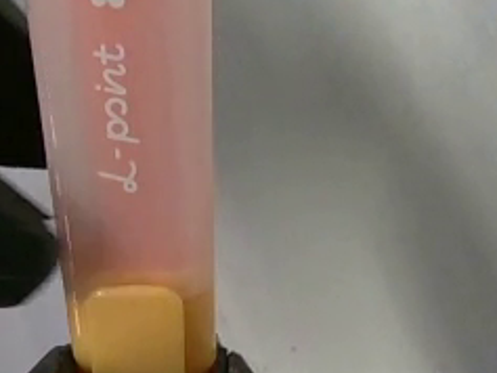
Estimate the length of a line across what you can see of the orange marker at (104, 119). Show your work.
True size ≈ 2.3 cm
Edges: (42, 128), (212, 106)
Size in pixels = √((212 - 42)² + (128 - 106)²) = 171 px
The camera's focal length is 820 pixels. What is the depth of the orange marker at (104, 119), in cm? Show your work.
Depth = focal length × true size / size in pixels = 820 × 2.3 / 171 = 11.0 cm
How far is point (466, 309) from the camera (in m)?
0.254
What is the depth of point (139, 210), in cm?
11.4
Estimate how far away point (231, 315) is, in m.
0.346
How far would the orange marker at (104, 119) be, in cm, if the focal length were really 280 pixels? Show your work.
Depth = focal length × true size / size in pixels = 280 × 2.3 / 171 = 3.8 cm
